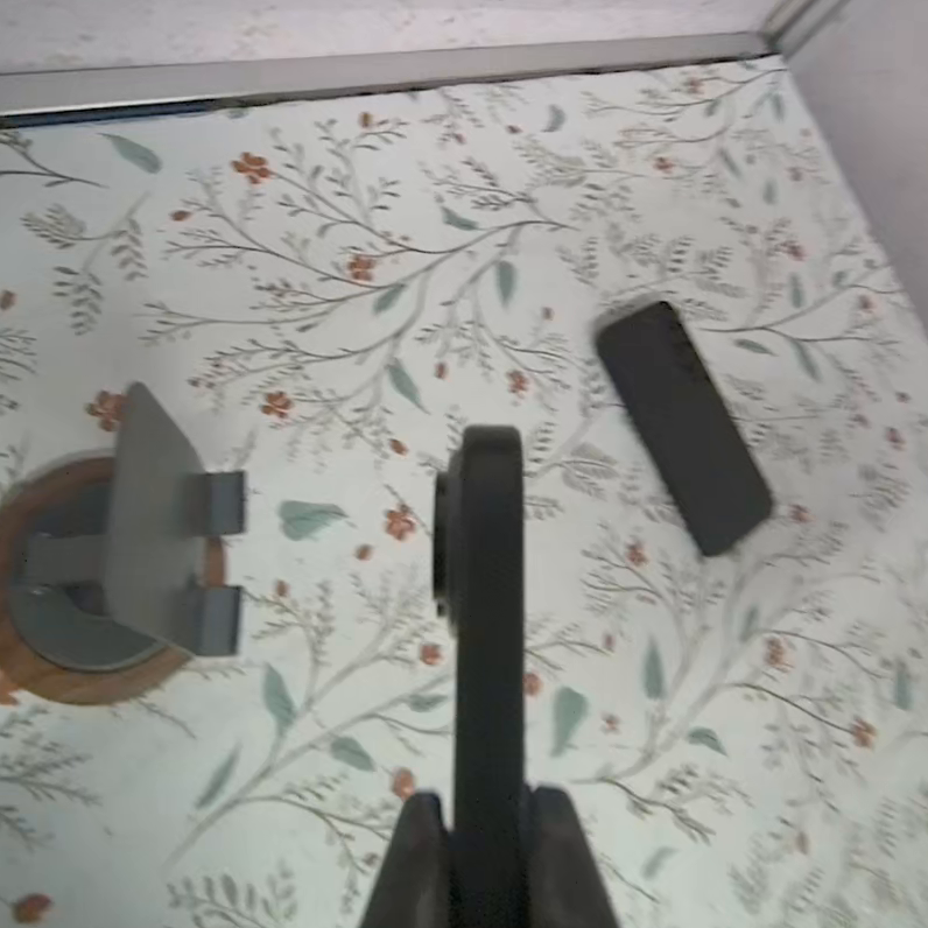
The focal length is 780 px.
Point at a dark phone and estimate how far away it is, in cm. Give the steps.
Pixel: (648, 352)
Edge pixels: (627, 315), (742, 535)
Size in pixels = √((742 − 627)² + (535 − 315)²) = 248 px
True size ≈ 14.5 cm
Distance from the camera = focal length × true size ÷ size in pixels = 780 × 14.5 ÷ 248 = 45.6 cm
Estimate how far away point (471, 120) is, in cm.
50.2
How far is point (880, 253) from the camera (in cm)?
65.9
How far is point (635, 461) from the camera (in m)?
0.468
